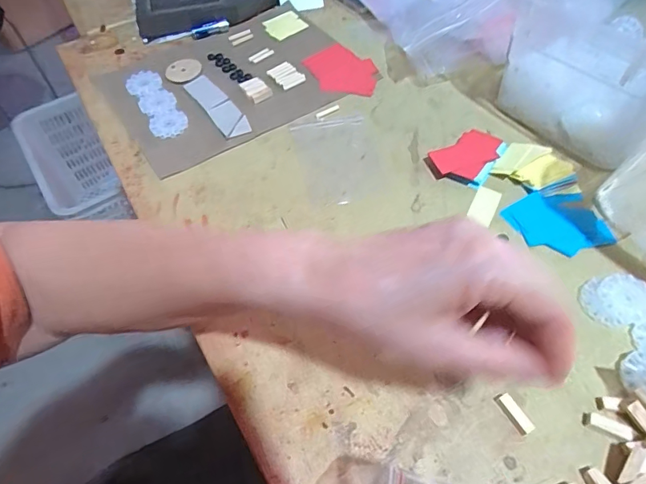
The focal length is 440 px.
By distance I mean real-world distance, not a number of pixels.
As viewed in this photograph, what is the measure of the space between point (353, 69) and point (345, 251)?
382 mm

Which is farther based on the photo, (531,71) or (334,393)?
(531,71)

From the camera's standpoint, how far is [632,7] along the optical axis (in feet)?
1.820

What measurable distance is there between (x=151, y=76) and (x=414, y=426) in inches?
18.26

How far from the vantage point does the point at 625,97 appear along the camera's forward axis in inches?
15.64

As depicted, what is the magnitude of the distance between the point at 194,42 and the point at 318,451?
510 millimetres

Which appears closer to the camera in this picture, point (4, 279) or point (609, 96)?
point (4, 279)

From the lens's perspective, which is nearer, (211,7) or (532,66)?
(532,66)

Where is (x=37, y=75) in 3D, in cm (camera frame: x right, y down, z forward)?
(-110.3, -64.3, 170.5)

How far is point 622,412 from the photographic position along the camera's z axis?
293mm

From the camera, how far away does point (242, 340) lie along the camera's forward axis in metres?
0.330

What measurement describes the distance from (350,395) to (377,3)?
19.84 inches

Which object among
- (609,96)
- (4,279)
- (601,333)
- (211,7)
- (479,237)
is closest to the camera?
(479,237)

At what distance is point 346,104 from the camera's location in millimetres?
492

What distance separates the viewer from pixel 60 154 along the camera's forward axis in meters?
1.243

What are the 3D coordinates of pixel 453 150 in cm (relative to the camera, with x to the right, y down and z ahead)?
(13.0, -9.0, 43.6)

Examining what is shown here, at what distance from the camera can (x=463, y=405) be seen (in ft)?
0.990

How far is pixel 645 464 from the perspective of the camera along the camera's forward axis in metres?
0.265

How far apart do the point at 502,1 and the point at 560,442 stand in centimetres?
43.2

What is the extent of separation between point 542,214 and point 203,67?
1.348ft

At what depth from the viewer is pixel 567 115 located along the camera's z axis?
0.430 metres

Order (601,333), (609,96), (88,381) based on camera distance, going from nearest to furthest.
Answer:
(601,333) → (609,96) → (88,381)

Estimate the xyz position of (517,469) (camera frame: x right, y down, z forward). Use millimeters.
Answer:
(123, 144, 278)
